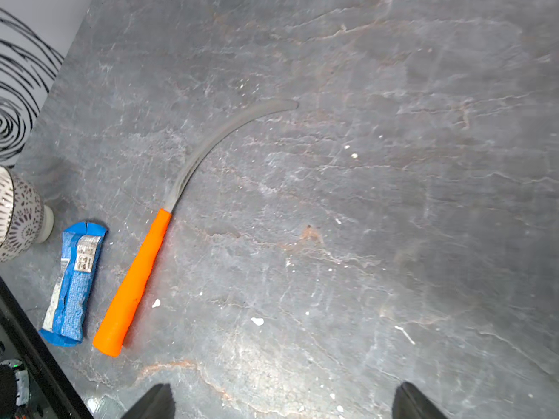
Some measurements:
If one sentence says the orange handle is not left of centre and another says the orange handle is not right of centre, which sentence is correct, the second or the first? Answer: The second
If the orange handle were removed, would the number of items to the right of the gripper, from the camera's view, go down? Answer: No
